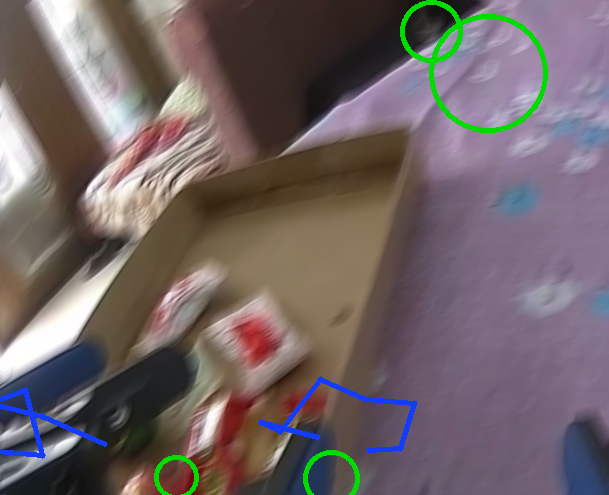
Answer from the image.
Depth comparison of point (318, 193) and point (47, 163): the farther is point (47, 163).
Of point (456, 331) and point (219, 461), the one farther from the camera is point (456, 331).
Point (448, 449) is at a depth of 20.1 centimetres.
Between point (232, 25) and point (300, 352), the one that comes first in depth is point (300, 352).
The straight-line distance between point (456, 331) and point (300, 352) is 7.7 centimetres.
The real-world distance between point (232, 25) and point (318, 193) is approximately 108.4 centimetres.
